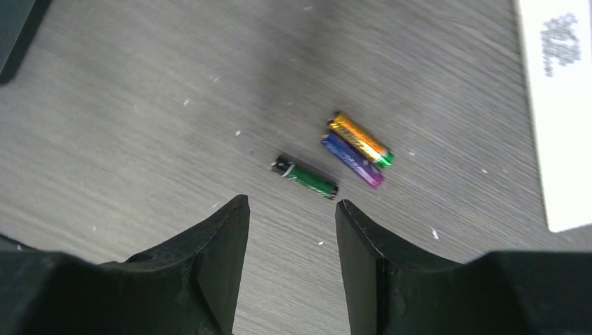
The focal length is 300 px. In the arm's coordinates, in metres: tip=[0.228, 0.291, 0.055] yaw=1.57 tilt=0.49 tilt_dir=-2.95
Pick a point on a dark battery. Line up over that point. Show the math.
Dark battery: at (284, 167)
Where the gripper would land: (298, 174)
Offset right in the image ≈ -0.009 m
Offset up in the image ≈ 0.005 m
Image right, in the arm's axes = (cos(yaw), sin(yaw)) = (cos(1.57), sin(1.57)) = (0.001, 1.000)
Image up, in the arm's axes = (-sin(yaw), cos(yaw)) = (-1.000, 0.001)
Move = offset right × image right + offset up × image up = -0.009 × (0.001, 1.000) + 0.005 × (-1.000, 0.001) = (-0.005, -0.009) m
Target = tip + move = (0.228, 0.291) + (-0.005, -0.009) = (0.223, 0.282) m
Length of the move = √((-0.005)² + (-0.009)²) = 0.010 m
Lined up to begin with (within 0.02 m)? 0.010 < 0.02, so yes
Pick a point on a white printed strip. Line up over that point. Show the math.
White printed strip: at (553, 20)
Where the gripper would land: (298, 174)
Offset right in the image ≈ 0.121 m
Offset up in the image ≈ 0.085 m
Image right, in the arm's axes = (cos(yaw), sin(yaw)) = (cos(1.57), sin(1.57)) = (0.001, 1.000)
Image up, in the arm's axes = (-sin(yaw), cos(yaw)) = (-1.000, 0.001)
Move = offset right × image right + offset up × image up = 0.121 × (0.001, 1.000) + 0.085 × (-1.000, 0.001) = (-0.085, 0.121) m
Target = tip + move = (0.228, 0.291) + (-0.085, 0.121) = (0.143, 0.412) m
Length of the move = √((-0.085)² + 0.121²) = 0.148 m
Lined up to begin with (within 0.02 m)? 0.148 ≥ 0.02, so no
